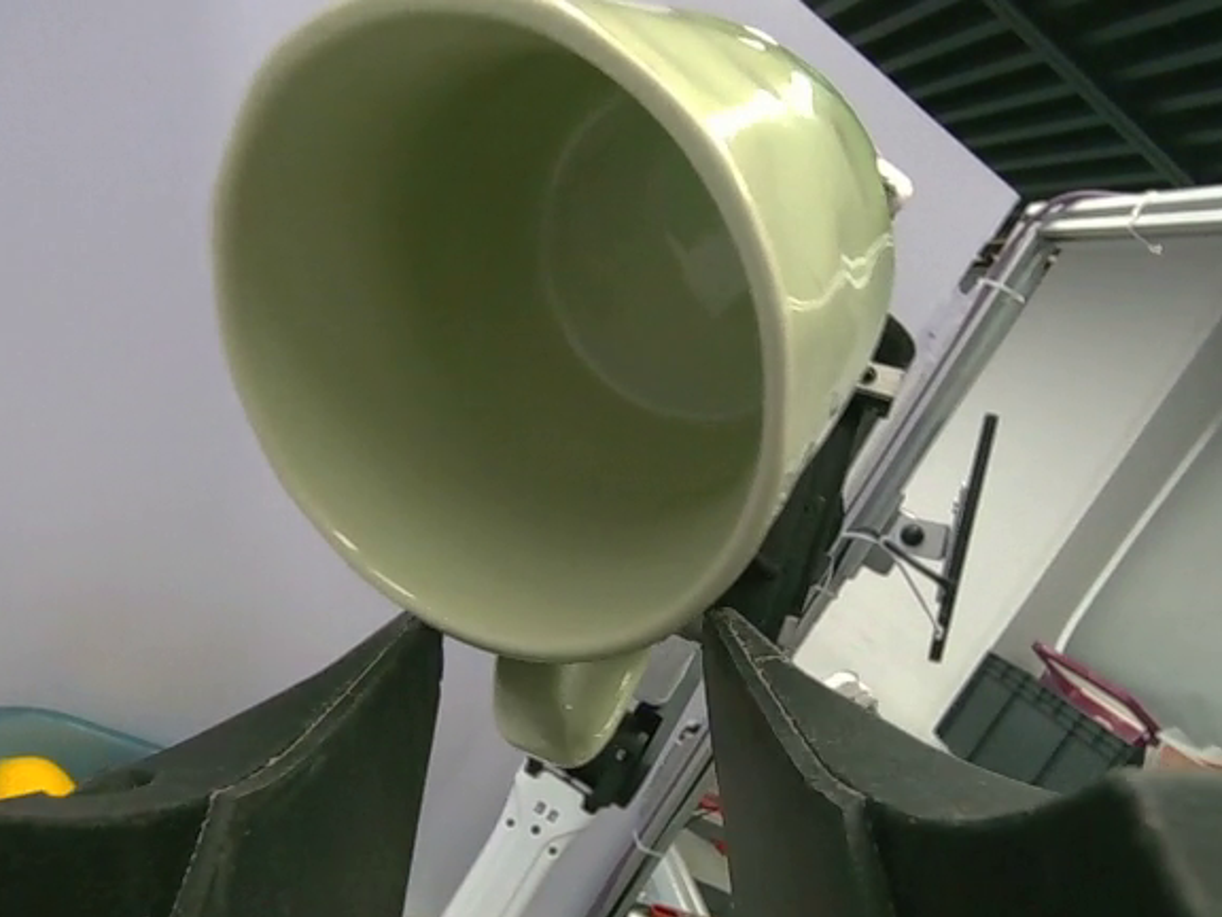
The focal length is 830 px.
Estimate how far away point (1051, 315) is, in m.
2.93
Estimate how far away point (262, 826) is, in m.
0.07
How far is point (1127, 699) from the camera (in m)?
2.34
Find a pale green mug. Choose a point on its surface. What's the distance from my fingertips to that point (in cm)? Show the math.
Where the fingertips would meet: at (570, 624), depth ≈ 14.9 cm
Pale green mug: at (554, 253), depth ≈ 17.7 cm
Forward = object depth − fingertip depth = 17.7 − 14.9 = 2.8 cm
Right of the fingertips ≈ -0.5 cm
Down from the fingertips ≈ -7.5 cm
Straight-line distance = √(forward² + right² + down²) = √(2.8² + (-0.5)² + (-7.5)²) = 8.0 cm
